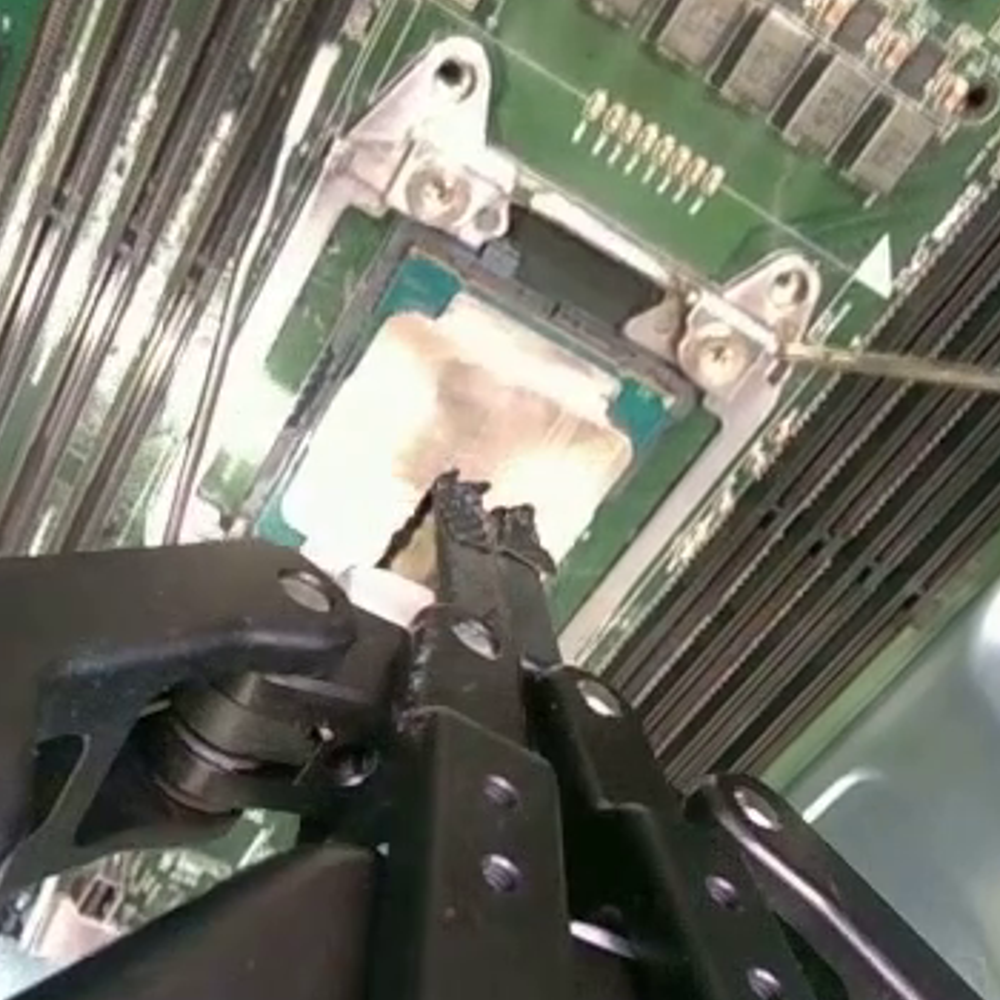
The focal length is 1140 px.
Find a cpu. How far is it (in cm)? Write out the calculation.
Pixel: (464, 412)
Opposite edges: (337, 390), (580, 535)
Apparent span = √((580 − 337)² + (535 − 390)²) = 283 px
Physical span ≈ 4.3 cm
Depth = focal length × physical span ÷ apparent span = 1140 × 4.3 ÷ 283 = 17.3 cm
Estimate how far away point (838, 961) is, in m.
0.104
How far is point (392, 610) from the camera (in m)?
0.146
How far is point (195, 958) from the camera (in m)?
0.070
